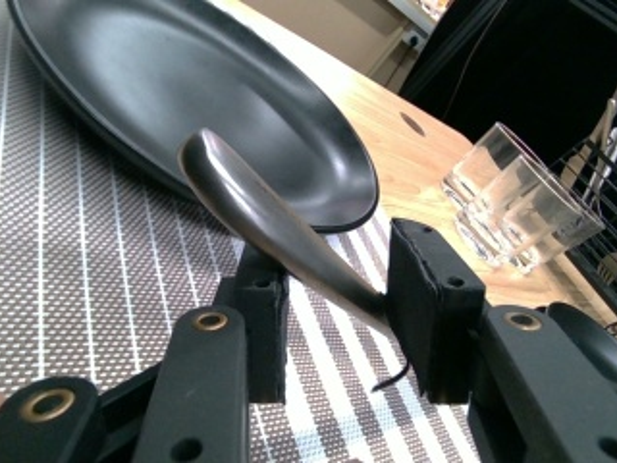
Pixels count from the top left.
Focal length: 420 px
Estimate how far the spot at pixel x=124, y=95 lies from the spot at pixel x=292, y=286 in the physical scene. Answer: approx 12.5 centimeters
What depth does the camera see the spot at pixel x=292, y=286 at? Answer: I'd say 19.5 centimeters.
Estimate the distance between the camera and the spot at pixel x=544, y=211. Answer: Roughly 35.3 centimeters from the viewpoint.
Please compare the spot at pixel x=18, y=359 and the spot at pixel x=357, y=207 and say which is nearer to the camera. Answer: The spot at pixel x=18, y=359 is in front.
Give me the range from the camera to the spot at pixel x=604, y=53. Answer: The spot at pixel x=604, y=53 sits about 127.7 centimeters away.
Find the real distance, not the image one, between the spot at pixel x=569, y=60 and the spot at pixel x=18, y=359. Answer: They're about 165.9 centimeters apart.
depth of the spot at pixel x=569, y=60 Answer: It's 135.6 centimeters away.
